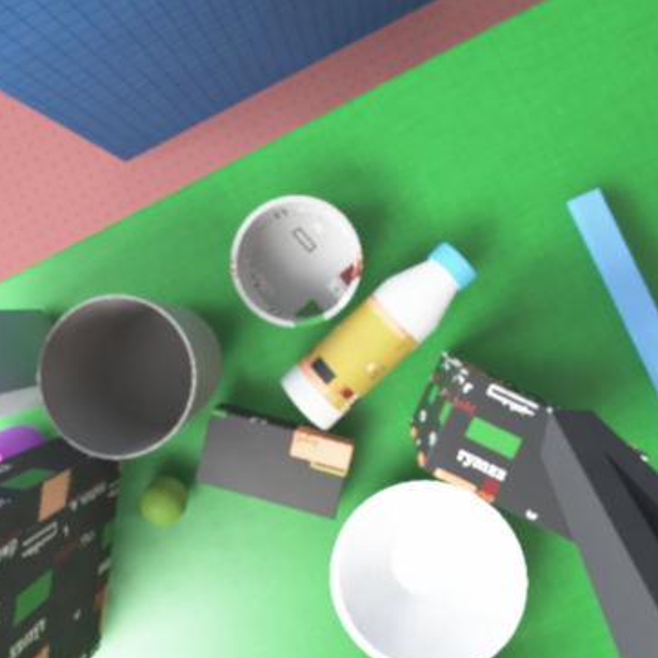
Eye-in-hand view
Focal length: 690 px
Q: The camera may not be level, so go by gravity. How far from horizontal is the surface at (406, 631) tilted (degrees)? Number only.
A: 39
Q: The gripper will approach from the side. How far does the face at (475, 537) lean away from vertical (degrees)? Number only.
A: 51
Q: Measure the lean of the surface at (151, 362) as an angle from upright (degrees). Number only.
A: 90
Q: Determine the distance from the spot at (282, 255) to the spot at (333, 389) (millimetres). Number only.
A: 103
